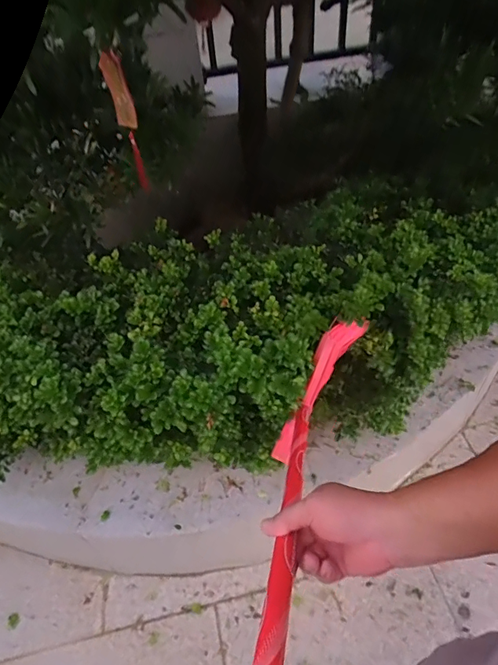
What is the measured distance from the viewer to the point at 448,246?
909mm

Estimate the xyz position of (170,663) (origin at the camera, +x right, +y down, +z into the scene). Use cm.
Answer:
(-19.6, 83.0, 109.8)

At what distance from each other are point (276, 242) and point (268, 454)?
50.5 cm

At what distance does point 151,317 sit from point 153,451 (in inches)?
10.79

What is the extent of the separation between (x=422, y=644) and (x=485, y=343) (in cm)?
81.2

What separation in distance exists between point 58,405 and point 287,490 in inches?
16.31

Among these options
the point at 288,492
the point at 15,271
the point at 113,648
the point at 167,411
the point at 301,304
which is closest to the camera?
the point at 288,492

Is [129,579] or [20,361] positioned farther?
[129,579]

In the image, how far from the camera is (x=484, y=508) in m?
0.36

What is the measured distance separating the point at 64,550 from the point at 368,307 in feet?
3.69

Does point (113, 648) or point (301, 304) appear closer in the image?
point (301, 304)

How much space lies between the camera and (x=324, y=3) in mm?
1693

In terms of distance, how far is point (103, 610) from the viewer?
1181 mm

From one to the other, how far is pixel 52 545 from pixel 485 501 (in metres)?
1.29

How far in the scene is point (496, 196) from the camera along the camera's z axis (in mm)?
980

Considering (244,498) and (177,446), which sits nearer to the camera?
(177,446)

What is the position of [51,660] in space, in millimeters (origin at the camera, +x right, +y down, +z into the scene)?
(-501, 832, 1109)

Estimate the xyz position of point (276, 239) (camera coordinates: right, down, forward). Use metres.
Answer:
(0.068, -0.228, 1.068)

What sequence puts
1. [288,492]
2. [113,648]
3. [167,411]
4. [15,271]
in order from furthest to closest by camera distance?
1. [113,648]
2. [15,271]
3. [167,411]
4. [288,492]

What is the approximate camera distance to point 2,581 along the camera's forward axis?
4.096ft

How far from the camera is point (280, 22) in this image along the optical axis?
175.6 cm

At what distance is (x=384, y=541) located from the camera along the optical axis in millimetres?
389

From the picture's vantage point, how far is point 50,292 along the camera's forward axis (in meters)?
1.02
